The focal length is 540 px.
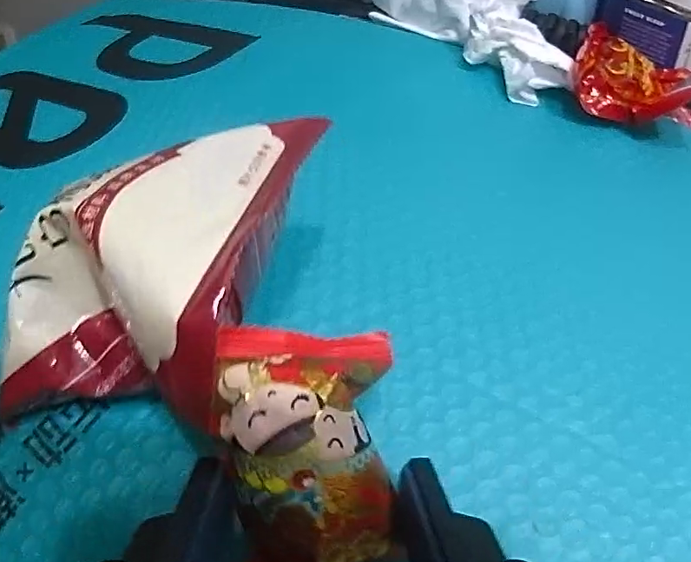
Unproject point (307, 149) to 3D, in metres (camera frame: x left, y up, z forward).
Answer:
(0.010, 0.036, 0.145)

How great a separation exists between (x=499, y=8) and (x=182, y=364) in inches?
11.17

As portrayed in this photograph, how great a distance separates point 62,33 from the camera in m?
0.36

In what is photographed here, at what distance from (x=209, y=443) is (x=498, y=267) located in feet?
0.37

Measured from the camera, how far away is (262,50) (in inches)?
12.17

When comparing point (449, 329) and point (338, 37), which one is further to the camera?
point (338, 37)

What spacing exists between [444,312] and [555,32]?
0.21 m

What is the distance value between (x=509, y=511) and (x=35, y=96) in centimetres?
34.1

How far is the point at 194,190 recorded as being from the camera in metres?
0.13

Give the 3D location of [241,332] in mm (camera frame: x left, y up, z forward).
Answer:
(22, -11, 113)

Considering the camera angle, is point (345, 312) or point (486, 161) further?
point (486, 161)

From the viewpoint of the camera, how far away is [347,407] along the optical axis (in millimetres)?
110

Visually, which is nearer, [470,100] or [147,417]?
[147,417]

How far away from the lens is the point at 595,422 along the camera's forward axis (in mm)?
141

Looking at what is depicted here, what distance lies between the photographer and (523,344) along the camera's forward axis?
160mm

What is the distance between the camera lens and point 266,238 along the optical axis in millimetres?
140

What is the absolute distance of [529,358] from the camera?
0.16 m
